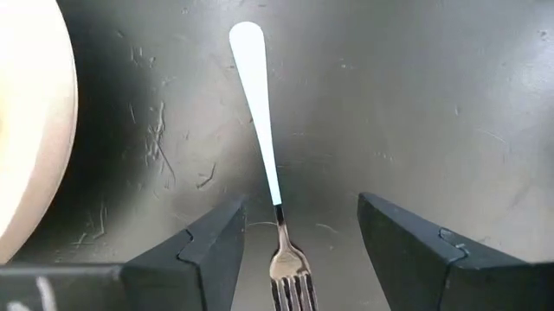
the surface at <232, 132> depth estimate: 15.7cm
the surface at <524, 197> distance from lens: 17.0cm
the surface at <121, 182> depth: 15.2cm
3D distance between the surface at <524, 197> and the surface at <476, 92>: 7.1cm
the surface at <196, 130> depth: 15.6cm
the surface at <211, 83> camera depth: 15.7cm
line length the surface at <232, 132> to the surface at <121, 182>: 6.6cm
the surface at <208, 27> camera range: 15.8cm
